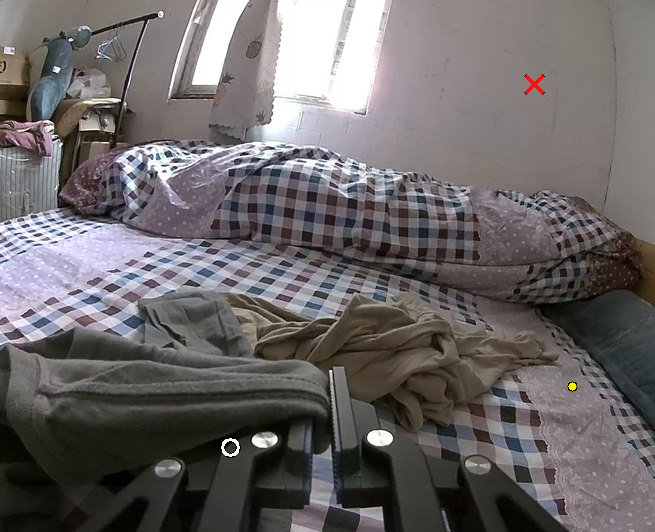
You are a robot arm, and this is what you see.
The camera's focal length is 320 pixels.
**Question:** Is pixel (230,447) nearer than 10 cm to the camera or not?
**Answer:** yes

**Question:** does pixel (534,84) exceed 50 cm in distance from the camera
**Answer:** yes

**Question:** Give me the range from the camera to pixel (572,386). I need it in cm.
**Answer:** 42.1 cm

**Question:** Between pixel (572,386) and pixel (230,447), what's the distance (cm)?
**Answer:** 61.5 cm

